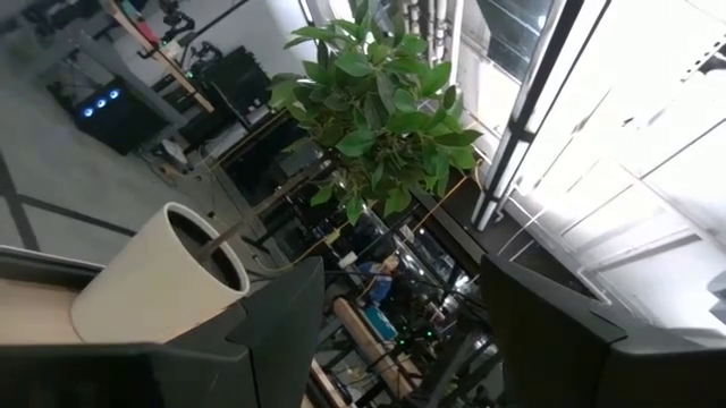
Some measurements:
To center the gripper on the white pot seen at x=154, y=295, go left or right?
left
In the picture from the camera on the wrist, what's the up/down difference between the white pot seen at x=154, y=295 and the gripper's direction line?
down by 151 millimetres
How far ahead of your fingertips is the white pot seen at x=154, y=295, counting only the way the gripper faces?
approximately 215 millimetres
